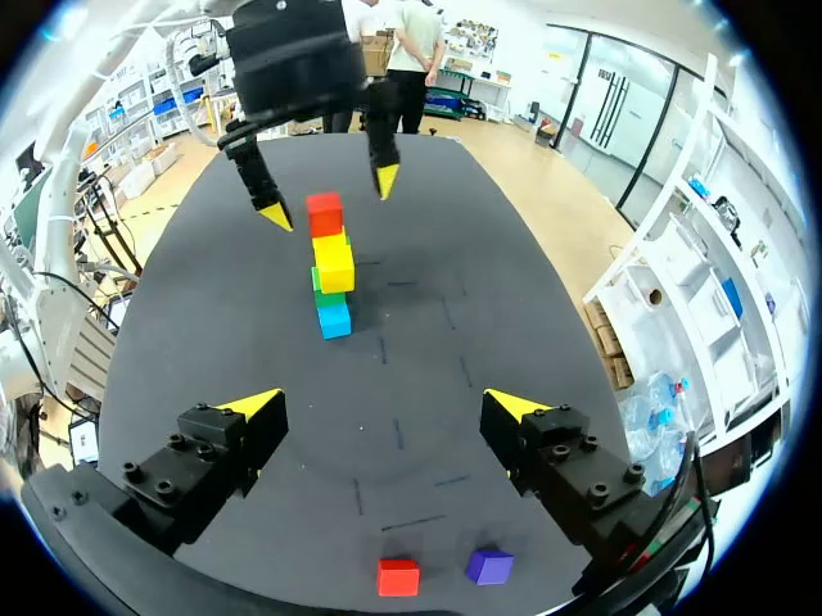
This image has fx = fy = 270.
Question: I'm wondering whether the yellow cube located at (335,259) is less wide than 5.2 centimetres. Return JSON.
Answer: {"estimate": true}

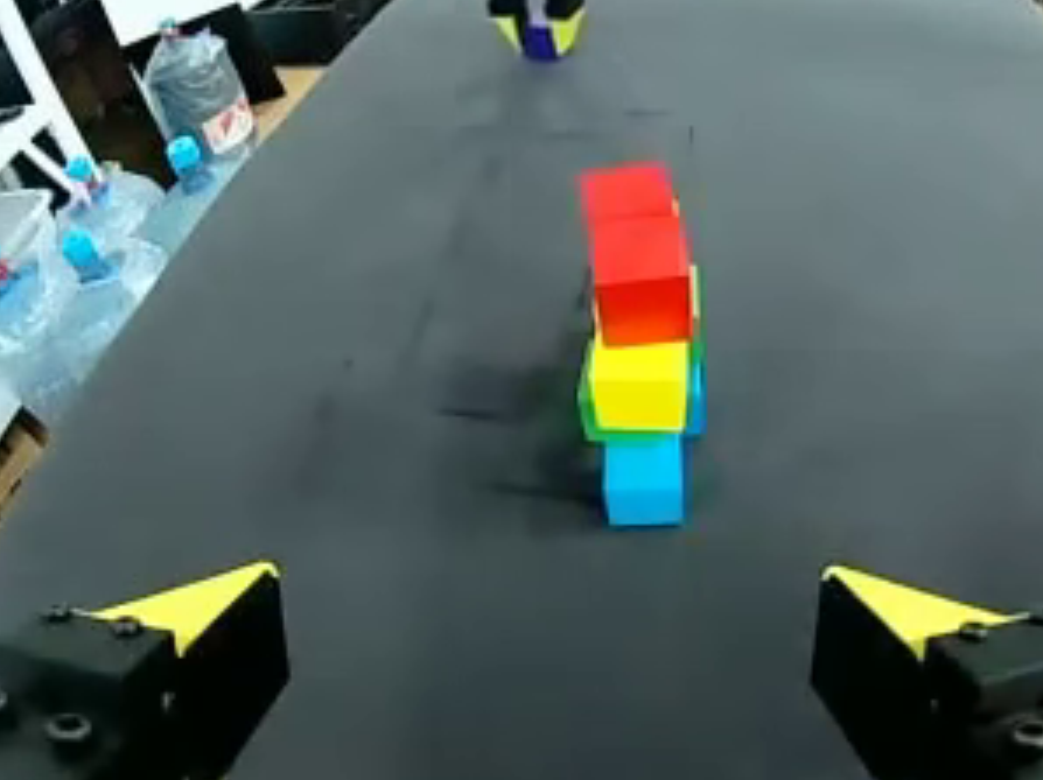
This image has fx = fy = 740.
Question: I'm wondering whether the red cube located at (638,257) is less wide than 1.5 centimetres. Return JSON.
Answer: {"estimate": false}

